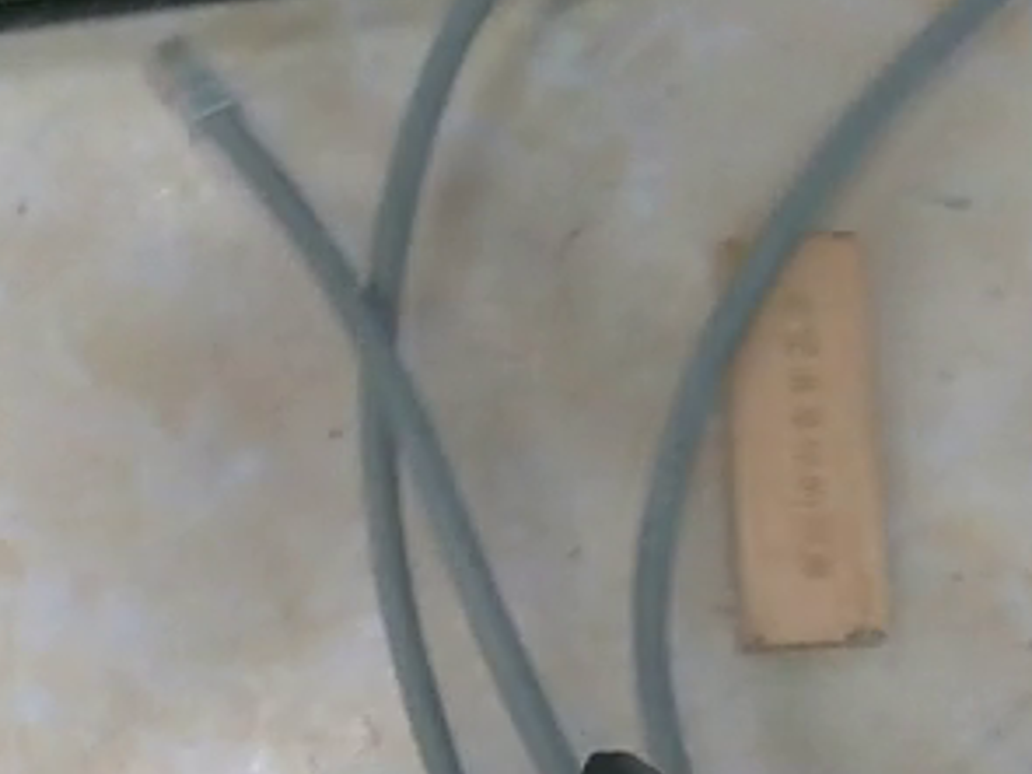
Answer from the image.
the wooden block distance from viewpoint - 270 millimetres
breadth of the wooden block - 26 millimetres
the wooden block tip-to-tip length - 71 millimetres
